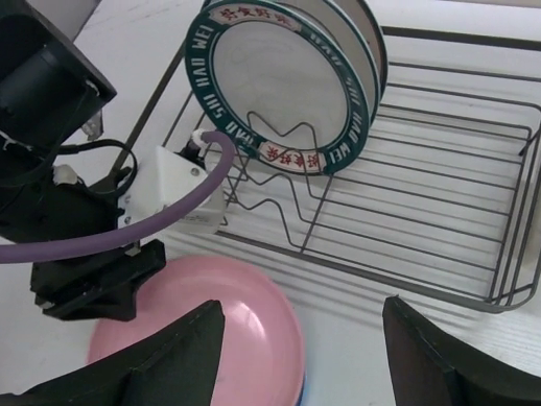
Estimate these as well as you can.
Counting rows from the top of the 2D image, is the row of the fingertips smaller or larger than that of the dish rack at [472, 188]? Larger.
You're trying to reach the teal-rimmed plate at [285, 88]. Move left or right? Left.
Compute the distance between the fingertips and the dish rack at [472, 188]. About 0.354 meters.
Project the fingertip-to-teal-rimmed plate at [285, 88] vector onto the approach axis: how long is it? About 0.302 meters.
